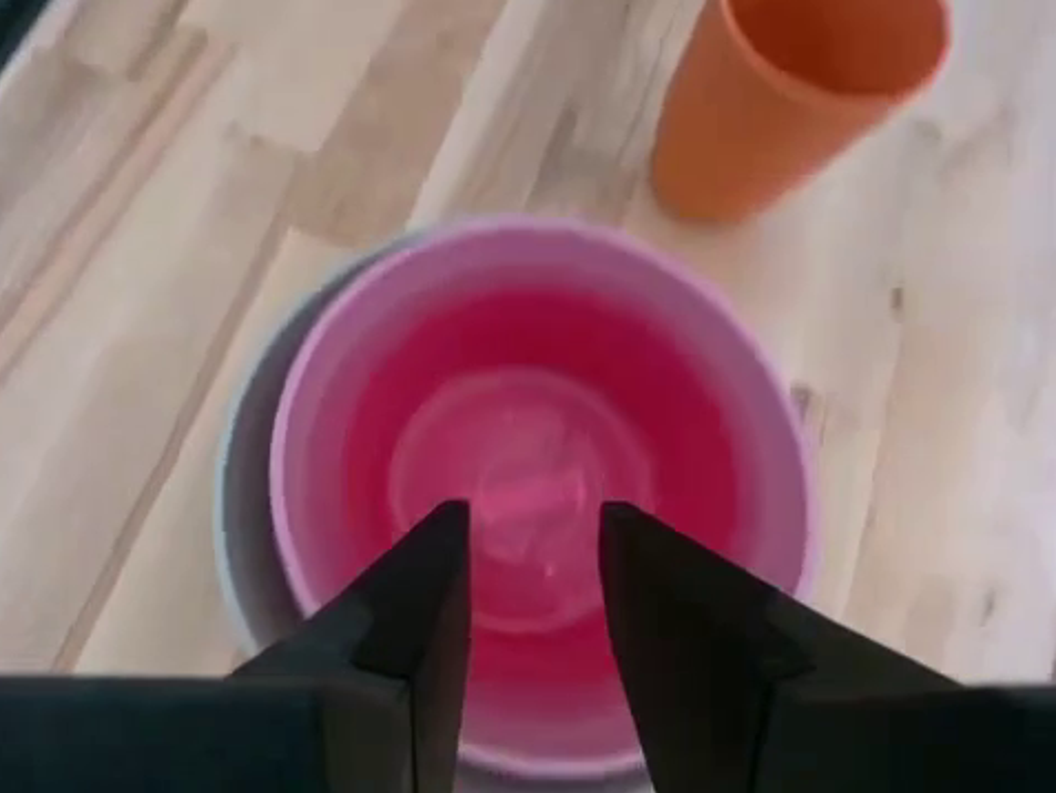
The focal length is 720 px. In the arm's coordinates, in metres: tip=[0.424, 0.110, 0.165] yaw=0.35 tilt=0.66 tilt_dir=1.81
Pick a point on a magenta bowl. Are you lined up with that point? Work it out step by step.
Magenta bowl: at (528, 479)
Going straight down, the gripper lands at: (454, 584)
Offset right in the image ≈ 0.023 m
Offset up in the image ≈ 0.035 m
Image right, in the arm's axes = (cos(yaw), sin(yaw)) = (cos(0.35), sin(0.35)) = (0.939, 0.343)
Image up, in the arm's axes = (-sin(yaw), cos(yaw)) = (-0.343, 0.939)
Move = offset right · image right + offset up · image up = 0.023 · (0.939, 0.343) + 0.035 · (-0.343, 0.939) = (0.010, 0.041) m
Target = tip + move = (0.424, 0.110) + (0.010, 0.041) = (0.434, 0.151) m
Distance to move = √(0.010² + 0.041²) = 0.042 m
Lined up (within 0.02 m)? 0.042 ≥ 0.02, so no
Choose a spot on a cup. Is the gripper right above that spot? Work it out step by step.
Cup: at (795, 100)
Going straight down, the gripper lands at: (454, 584)
Offset right in the image ≈ 0.098 m
Offset up in the image ≈ 0.143 m
Image right, in the arm's axes = (cos(yaw), sin(yaw)) = (cos(0.35), sin(0.35)) = (0.939, 0.343)
Image up, in the arm's axes = (-sin(yaw), cos(yaw)) = (-0.343, 0.939)
Move = offset right · image right + offset up · image up = 0.098 · (0.939, 0.343) + 0.143 · (-0.343, 0.939) = (0.043, 0.168) m
Target = tip + move = (0.424, 0.110) + (0.043, 0.168) = (0.467, 0.278) m
Distance to move = √(0.043² + 0.168²) = 0.173 m
Lined up (within 0.02 m)? 0.173 ≥ 0.02, so no
